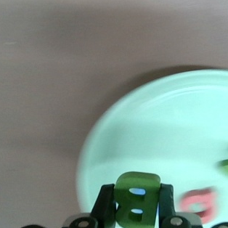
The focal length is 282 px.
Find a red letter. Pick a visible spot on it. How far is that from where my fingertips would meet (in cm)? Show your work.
Where the fingertips would meet: at (136, 200), depth ≈ 16.4 cm
Red letter: at (200, 203), depth ≈ 24.4 cm
Forward = object depth - fingertip depth = 24.4 - 16.4 = 8.0 cm
Right of the fingertips ≈ 5.0 cm
Down from the fingertips ≈ 3.3 cm
Distance = √(forward² + right² + down²) = √(8.0² + 5.0² + 3.3²) = 10.0 cm
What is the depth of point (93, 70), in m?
0.222
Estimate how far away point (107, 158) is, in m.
0.233
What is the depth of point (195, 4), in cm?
20.4
